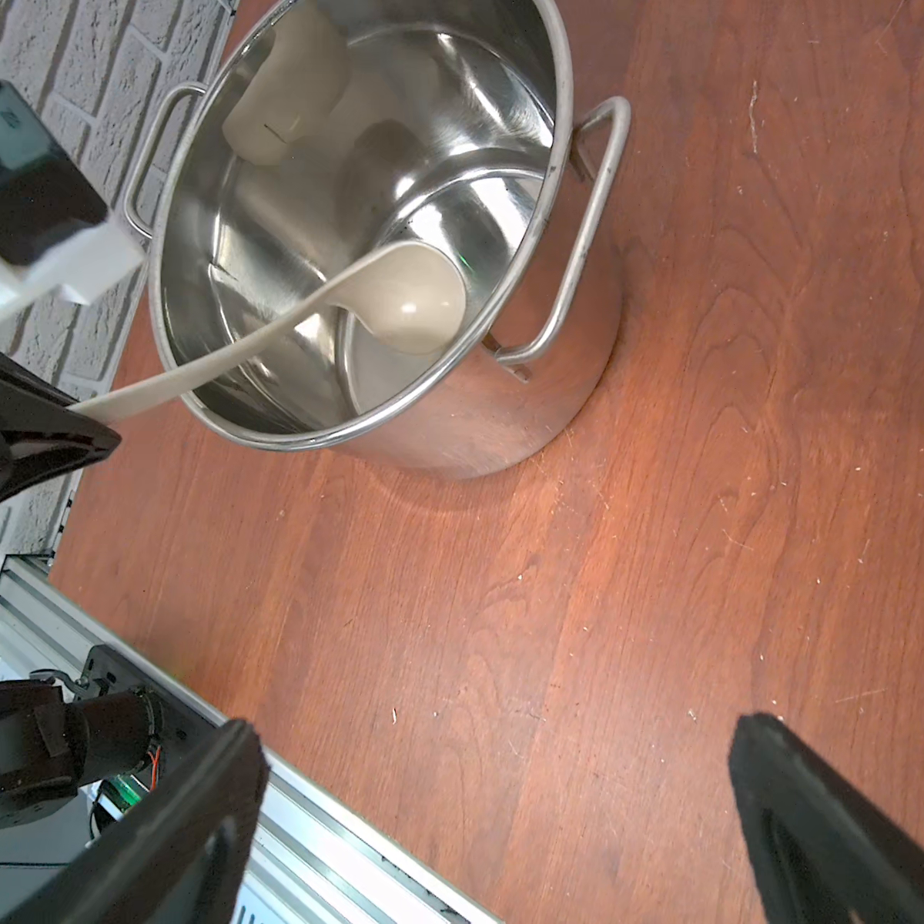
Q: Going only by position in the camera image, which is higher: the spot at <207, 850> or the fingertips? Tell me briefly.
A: The fingertips are higher in the camera image.
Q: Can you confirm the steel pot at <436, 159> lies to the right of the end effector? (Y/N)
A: N
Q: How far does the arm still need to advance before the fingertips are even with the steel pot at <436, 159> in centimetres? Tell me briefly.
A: Still 39.6 centimetres.
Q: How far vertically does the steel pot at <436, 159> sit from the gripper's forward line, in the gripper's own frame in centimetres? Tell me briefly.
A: 9.9 centimetres up in the wrist view.
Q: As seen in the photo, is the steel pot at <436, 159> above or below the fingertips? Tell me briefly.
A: In the photo, the steel pot at <436, 159> is above the fingertips.
